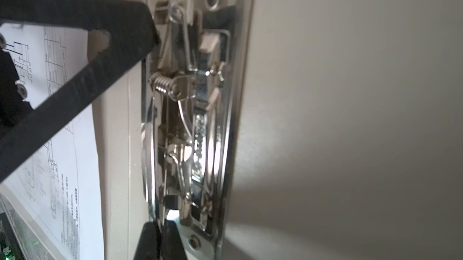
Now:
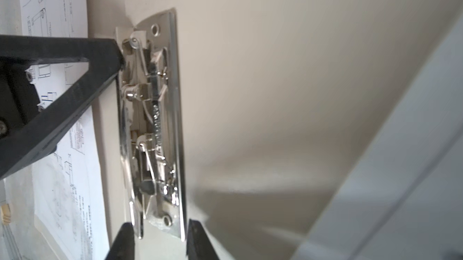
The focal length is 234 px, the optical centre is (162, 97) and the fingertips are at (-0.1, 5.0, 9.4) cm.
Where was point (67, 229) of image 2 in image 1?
[43, 203]
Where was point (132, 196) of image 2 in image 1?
[153, 207]
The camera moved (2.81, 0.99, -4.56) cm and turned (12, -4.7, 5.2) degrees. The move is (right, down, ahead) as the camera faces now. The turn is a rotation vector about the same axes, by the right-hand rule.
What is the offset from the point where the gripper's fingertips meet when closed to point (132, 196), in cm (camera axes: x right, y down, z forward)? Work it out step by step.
In image 1: (153, 207)
Lens distortion: small
Without the rotation = (153, 207) rotated by (-12, 4.7, -5.2) degrees = (186, 274)
Shift in y = 274 - 196 = 78 px
Pixels from centre = 274 - 97 = 177 px
Depth = (focal length * move down - pixels from centre * move ahead) / shift = (234 * 0.99 - 177 * (-4.56)) / 78 = (231.66 - (-807.12)) / 78 = 1038.78 / 78 = 13.3 cm
Right of the camera ≈ -1.7 cm
Down from the camera ≈ 5.3 cm
From the fingertips = (right, down, depth) - fingertips = (-1.7, 5.3, 13.3) - (-0.1, 5.0, 9.4) = (-1.6, 0.3, 3.9) cm
Would the fingertips close on that exact spot? no
